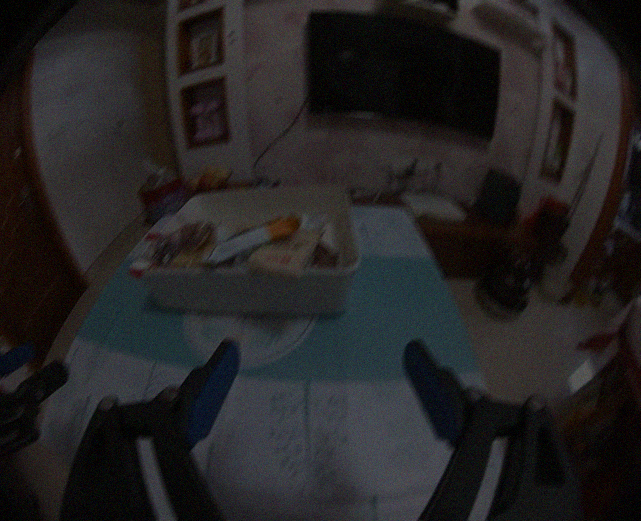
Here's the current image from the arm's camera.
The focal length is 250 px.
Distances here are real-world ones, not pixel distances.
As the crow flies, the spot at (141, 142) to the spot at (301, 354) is 266.4 cm.
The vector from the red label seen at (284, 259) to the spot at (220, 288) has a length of 9.2 cm.
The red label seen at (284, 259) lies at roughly 25.9 cm from the camera.
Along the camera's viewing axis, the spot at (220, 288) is 28.2 cm out.
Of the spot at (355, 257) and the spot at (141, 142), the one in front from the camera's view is the spot at (355, 257).
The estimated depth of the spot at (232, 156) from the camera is 117.6 cm.
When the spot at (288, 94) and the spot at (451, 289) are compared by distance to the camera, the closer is the spot at (288, 94).
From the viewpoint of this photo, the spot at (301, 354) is 28.8 cm away.
